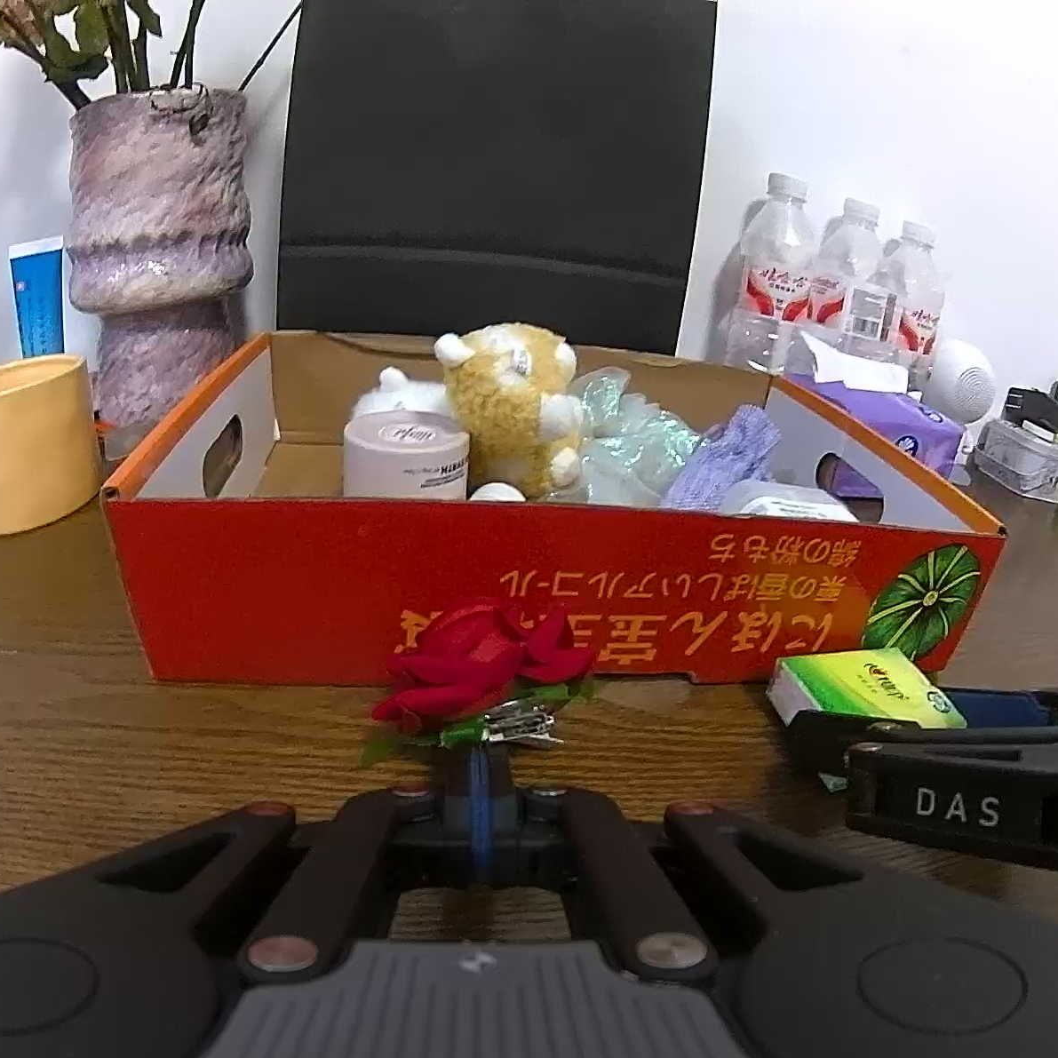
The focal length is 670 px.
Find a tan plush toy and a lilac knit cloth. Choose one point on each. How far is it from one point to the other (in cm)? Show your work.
Tan plush toy: at (508, 378), depth ≈ 25.6 cm
Lilac knit cloth: at (735, 450), depth ≈ 32.5 cm
Difference in the image plane ≈ 12.3 cm
Depth difference = 32.5 − 25.6 = 6.9 cm
Total distance = √(difference in the image plane² + depth difference²) = √(12.3² + 6.9²) = 14.1 cm
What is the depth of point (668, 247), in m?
0.359
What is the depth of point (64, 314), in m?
0.389
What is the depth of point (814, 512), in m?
0.260
